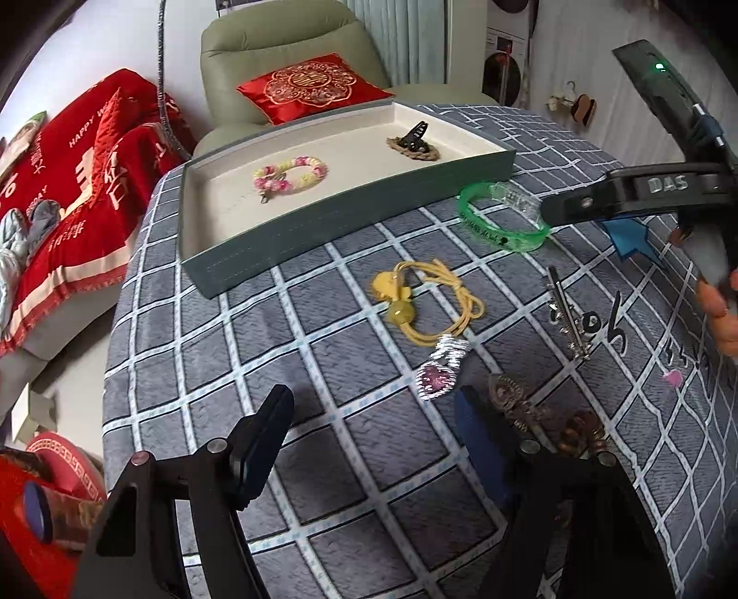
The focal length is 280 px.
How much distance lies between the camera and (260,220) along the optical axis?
0.679 feet

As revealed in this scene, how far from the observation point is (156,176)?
0.551 meters

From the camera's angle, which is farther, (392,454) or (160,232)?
(160,232)

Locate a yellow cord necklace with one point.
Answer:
[431, 300]

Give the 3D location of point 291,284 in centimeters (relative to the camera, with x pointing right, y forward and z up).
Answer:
(-4.9, 16.9, 1.9)

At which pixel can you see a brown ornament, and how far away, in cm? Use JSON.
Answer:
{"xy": [530, 409], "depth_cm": 11.7}

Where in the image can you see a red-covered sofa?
(78, 184)

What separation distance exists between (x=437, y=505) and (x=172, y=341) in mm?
177

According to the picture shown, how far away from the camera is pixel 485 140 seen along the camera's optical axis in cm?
23.9

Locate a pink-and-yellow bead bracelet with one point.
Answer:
(290, 173)

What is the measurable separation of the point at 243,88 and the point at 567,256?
1127 mm

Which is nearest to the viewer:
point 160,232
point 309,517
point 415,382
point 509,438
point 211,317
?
point 509,438

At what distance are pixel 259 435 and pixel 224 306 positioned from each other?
113mm

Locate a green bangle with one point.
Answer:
(502, 219)

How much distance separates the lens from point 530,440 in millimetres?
69

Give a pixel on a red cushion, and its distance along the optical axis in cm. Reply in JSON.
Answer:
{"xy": [313, 85], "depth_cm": 68.2}

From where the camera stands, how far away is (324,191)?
0.225 meters

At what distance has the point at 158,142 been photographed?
0.509 metres

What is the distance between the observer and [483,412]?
0.087m

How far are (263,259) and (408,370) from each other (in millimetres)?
112

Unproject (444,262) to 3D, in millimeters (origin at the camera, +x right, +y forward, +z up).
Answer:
(45, 173, 33)

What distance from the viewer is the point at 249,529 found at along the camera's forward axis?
0.302 ft

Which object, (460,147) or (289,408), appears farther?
(460,147)
